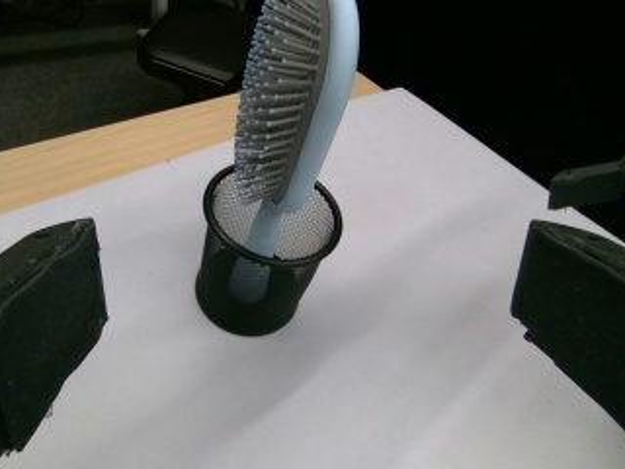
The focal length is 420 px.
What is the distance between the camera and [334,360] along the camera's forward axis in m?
0.323

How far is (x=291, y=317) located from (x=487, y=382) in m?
0.165

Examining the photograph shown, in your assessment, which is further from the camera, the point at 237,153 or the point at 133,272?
the point at 133,272

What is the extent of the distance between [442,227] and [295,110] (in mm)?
314

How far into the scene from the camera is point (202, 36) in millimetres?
1033

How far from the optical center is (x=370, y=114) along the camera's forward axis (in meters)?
0.573

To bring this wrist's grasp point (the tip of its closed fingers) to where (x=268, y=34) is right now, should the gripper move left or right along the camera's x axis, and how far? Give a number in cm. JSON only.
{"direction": "left", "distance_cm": 2.2}

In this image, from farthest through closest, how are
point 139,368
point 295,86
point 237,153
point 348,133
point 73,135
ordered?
point 348,133
point 73,135
point 139,368
point 237,153
point 295,86

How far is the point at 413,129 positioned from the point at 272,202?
1.302 ft

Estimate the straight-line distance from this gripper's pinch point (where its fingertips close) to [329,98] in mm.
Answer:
88

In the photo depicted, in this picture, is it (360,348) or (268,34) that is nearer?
(268,34)

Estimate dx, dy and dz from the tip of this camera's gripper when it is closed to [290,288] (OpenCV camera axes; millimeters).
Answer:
(-17, 29, 163)

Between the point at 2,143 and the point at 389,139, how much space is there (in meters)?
1.196

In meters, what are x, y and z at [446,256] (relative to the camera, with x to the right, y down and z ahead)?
(0.132, 0.022, 0.432)

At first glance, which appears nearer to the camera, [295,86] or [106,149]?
[295,86]

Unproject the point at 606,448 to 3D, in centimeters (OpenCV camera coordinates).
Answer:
(22.4, 16.4, 34.0)

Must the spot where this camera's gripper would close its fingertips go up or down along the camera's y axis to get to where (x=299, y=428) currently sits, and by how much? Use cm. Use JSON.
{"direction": "down", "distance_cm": 12.3}

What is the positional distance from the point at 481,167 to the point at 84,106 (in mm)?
1328

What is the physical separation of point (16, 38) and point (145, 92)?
559 millimetres

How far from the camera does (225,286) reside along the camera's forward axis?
10.81 inches

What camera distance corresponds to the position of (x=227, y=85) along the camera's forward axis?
37.95 inches

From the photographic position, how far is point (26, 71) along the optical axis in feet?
4.612

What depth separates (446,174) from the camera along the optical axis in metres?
0.527

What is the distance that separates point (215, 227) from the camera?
24.4 centimetres

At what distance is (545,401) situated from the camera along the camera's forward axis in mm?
353

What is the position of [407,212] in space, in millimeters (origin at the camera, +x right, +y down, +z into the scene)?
(100, -24, 460)

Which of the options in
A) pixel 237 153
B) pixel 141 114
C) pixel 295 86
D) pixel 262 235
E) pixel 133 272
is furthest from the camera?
pixel 141 114
